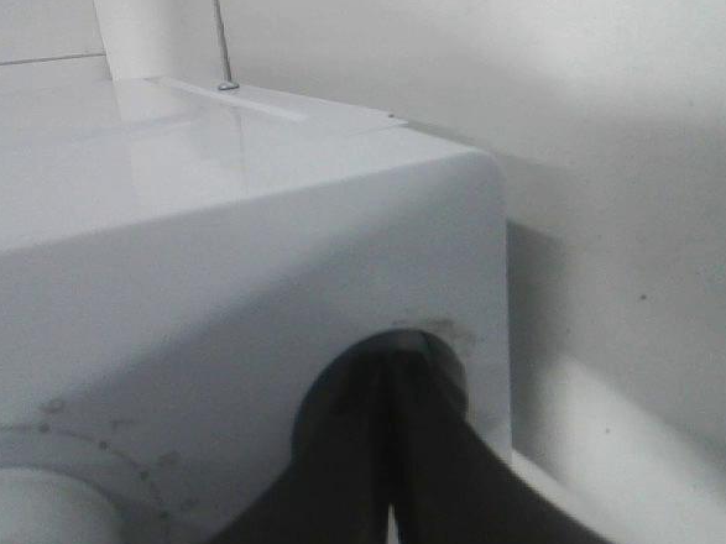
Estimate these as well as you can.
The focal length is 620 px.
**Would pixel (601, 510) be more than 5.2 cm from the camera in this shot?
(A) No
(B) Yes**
(B)

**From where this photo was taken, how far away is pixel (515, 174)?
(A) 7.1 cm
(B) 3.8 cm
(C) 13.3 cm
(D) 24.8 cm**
(C)

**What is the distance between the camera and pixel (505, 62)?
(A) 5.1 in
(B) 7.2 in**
(A)

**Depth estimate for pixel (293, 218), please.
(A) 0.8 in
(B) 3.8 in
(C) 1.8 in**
(B)

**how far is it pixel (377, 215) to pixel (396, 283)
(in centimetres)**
1.2 cm.

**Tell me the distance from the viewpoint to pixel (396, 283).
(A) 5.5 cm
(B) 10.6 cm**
(B)

